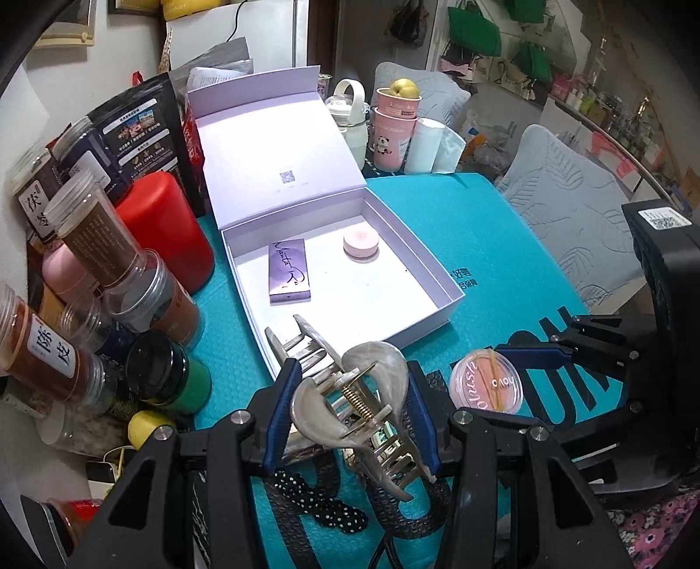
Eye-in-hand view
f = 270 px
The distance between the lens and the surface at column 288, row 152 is thirty-five centimetres.
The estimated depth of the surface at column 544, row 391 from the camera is twenty-eight centimetres.
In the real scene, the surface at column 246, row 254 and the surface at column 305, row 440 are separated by twenty-seven centimetres, point to point.
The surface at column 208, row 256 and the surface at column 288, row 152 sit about nineteen centimetres from each other.
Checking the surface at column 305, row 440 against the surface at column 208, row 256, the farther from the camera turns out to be the surface at column 208, row 256.
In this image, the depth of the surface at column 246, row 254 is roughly thirty-seven centimetres.
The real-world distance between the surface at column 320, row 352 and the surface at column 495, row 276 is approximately thirty-five centimetres.
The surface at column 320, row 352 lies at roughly fourteen centimetres from the camera.
